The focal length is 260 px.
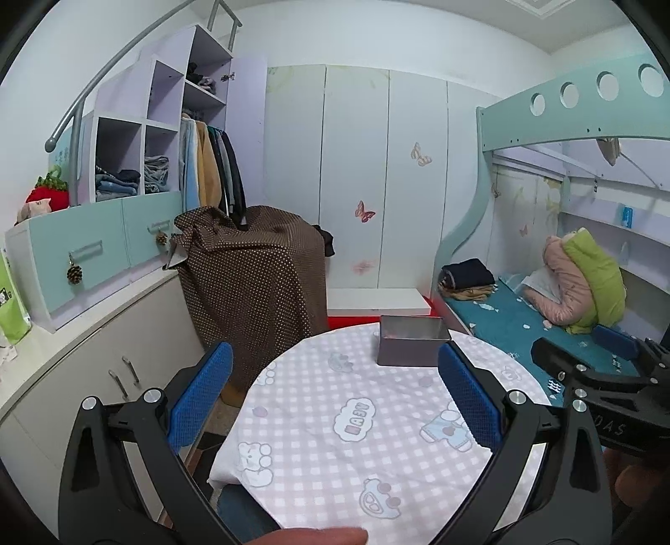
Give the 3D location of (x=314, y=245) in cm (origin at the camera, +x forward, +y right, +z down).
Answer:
(111.3, -9.0, -10.8)

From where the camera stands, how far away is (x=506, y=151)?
1.321m

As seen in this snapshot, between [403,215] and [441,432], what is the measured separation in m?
1.388

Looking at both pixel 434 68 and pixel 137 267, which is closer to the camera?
pixel 137 267

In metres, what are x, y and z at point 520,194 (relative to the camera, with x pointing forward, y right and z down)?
(1.446, 1.331, -0.541)

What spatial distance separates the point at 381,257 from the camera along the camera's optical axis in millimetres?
1629

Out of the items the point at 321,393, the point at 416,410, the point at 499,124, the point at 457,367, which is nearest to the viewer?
the point at 457,367

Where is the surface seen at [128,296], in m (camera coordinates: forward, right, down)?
(0.592, -0.627, 0.079)

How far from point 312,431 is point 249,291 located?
0.635 metres

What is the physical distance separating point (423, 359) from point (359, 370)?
0.420 ft

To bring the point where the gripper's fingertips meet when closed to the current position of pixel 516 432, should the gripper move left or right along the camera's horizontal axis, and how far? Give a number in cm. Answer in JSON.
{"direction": "right", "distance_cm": 5.1}

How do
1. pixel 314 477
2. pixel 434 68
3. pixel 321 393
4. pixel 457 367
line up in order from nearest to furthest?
pixel 457 367
pixel 314 477
pixel 321 393
pixel 434 68

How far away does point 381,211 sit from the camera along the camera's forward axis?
5.051 ft

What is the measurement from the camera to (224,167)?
1199 mm

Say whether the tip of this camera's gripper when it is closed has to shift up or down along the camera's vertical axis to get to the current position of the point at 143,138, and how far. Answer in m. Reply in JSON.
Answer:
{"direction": "up", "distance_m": 0.516}

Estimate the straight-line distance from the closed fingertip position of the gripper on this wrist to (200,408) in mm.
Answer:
76

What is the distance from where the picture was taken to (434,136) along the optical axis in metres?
1.374

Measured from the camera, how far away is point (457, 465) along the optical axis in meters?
0.248

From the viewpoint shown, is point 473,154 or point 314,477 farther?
point 473,154

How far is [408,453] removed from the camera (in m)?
0.284

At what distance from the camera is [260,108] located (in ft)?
4.207

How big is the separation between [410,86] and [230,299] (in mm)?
1578

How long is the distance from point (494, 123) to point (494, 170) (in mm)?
365

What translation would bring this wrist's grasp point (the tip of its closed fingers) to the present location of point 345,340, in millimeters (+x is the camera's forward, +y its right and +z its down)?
(445, 23, 126)

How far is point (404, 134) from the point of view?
1.382m

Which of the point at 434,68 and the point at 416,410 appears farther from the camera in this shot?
the point at 434,68

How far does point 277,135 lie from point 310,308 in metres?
1.082
